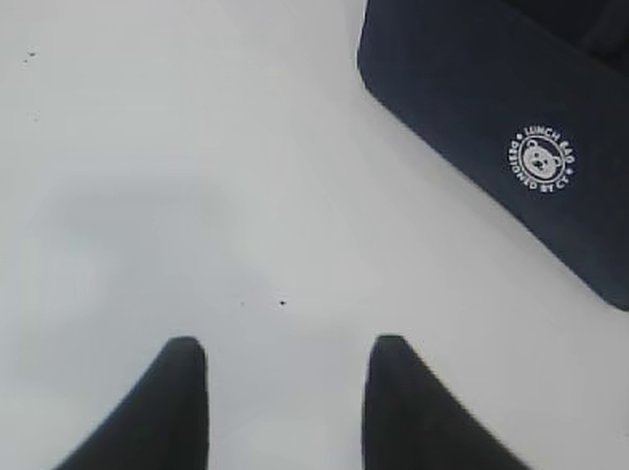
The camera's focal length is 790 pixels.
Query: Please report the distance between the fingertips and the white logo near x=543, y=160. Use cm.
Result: 27.5
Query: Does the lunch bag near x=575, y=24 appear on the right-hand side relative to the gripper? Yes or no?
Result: Yes.
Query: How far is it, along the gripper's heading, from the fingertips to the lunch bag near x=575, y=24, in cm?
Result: 22.6
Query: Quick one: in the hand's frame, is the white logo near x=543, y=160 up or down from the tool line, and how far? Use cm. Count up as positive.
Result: -4.6
